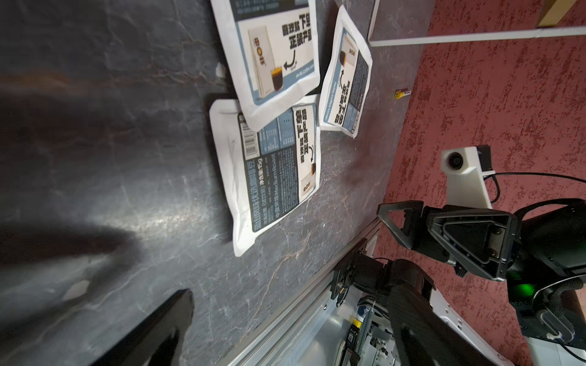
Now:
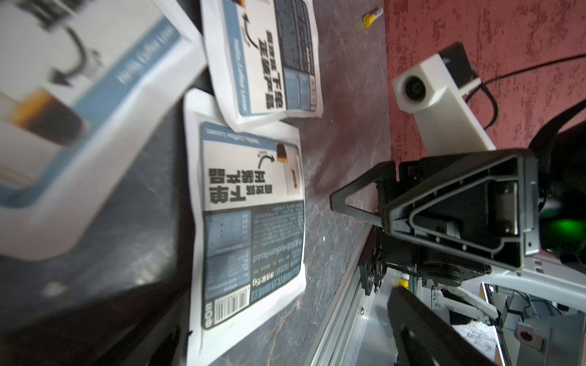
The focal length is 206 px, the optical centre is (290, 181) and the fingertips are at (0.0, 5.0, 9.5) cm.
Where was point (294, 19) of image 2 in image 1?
[361, 76]
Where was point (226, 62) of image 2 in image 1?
[328, 91]
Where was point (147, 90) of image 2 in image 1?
[297, 85]
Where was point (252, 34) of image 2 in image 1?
[342, 81]
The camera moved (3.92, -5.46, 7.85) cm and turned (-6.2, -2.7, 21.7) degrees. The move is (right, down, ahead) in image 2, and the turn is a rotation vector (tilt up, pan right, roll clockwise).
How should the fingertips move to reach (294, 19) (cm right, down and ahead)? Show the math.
Same point in image 1: (361, 76)
Lens distortion: small, but non-square pixels can throw off triangulation
Estimated depth ≈ 14.8 cm
Right of the camera ≈ 0.3 cm
Down from the camera ≈ -10.9 cm
From the fingertips = (right, down, depth) - fingertips = (0.3, -10.9, 14.8) - (0.0, 5.0, 9.5) = (0.3, -15.9, 5.3) cm
Would the fingertips close on that exact spot? no
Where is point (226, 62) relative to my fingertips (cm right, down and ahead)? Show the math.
Same point in image 1: (328, 91)
Lens distortion: small
With the camera's turn undone = (328, 91) rotated by (6.2, 2.7, -21.7) degrees = (298, 53)
Shift in x = 298 - 226 = 72 px
Pixels from centre = 298 - 290 = 8 px
Depth = (focal length · move right - pixels from centre · move ahead) / shift = (206 · 3.92 - 8 · 7.85) / 72 = (807.52 - 62.8) / 72 = 744.72 / 72 = 10.3 cm
Right of the camera ≈ -3.2 cm
Down from the camera ≈ -5.6 cm
From the fingertips = (right, down, depth) - fingertips = (-3.2, -5.6, 10.3) - (0.0, 5.0, 9.5) = (-3.2, -10.6, 0.8) cm
Would the fingertips close on that exact spot? no
